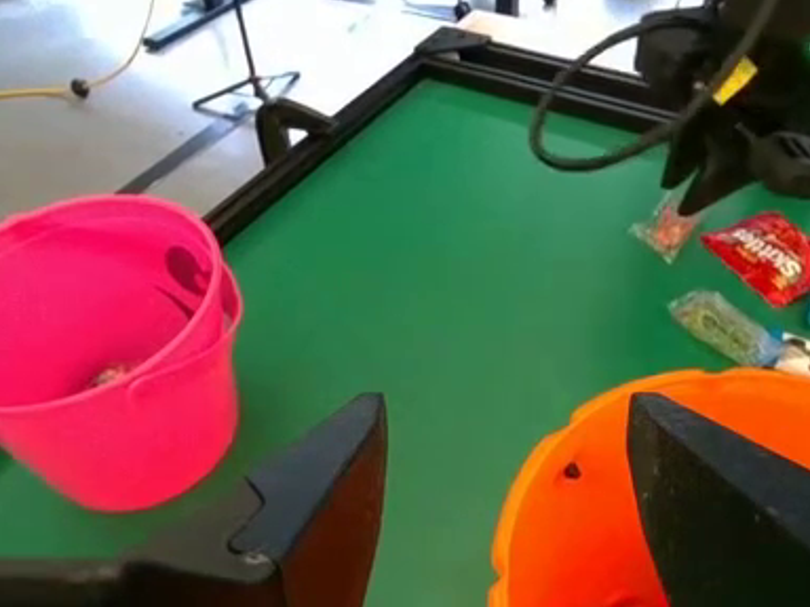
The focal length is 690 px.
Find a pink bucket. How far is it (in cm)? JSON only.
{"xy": [72, 319], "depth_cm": 38.8}
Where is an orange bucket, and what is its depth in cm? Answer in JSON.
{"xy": [574, 565], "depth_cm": 27.4}
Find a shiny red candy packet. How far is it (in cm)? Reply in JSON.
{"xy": [781, 260], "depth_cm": 47.3}
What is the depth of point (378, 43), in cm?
257.1
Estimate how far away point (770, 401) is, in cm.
25.0
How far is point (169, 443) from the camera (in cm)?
33.1
